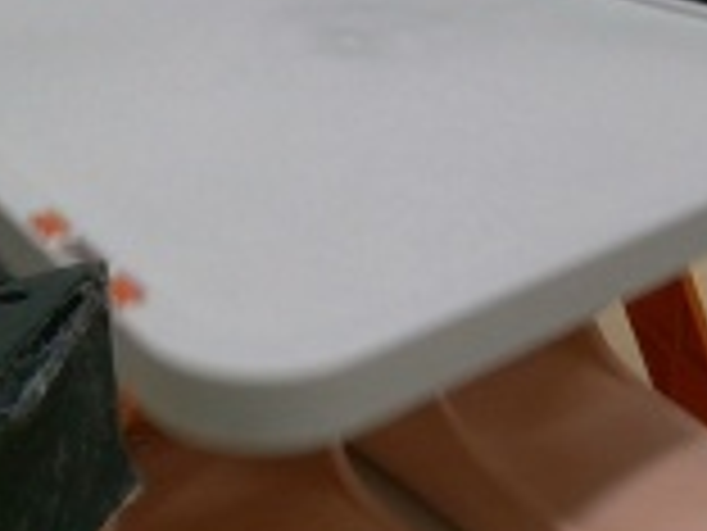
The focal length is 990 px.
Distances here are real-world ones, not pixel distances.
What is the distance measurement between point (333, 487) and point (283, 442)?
17.7 cm

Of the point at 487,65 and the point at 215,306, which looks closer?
the point at 215,306

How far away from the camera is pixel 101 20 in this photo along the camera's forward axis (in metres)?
0.29

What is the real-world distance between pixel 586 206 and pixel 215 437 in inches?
3.27

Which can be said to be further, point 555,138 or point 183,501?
point 183,501

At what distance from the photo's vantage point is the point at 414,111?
0.23 m

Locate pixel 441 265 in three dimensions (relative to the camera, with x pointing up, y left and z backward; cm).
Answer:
(0.0, -1.5, -16.0)

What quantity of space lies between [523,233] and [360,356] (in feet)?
0.15

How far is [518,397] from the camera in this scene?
1.155 ft

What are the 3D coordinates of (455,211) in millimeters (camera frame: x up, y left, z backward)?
(10, -19, -178)

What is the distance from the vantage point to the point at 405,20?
0.30 metres

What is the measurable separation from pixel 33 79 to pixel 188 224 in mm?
91

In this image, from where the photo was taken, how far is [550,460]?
0.32 metres

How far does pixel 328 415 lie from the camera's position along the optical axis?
0.14 metres

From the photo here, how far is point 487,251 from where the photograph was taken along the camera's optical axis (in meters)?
0.16

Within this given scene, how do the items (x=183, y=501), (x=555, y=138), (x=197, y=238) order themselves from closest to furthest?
(x=197, y=238) < (x=555, y=138) < (x=183, y=501)

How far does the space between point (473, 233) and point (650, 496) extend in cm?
17.2

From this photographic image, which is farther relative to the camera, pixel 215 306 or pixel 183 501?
pixel 183 501

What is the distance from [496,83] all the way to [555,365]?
0.16m

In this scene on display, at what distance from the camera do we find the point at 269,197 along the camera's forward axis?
0.18 metres

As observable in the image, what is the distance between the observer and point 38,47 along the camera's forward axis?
0.860 feet

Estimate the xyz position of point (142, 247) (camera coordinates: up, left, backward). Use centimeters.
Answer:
(0.3, 3.4, -16.4)

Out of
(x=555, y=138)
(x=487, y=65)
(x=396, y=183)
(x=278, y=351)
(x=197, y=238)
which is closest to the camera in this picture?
(x=278, y=351)
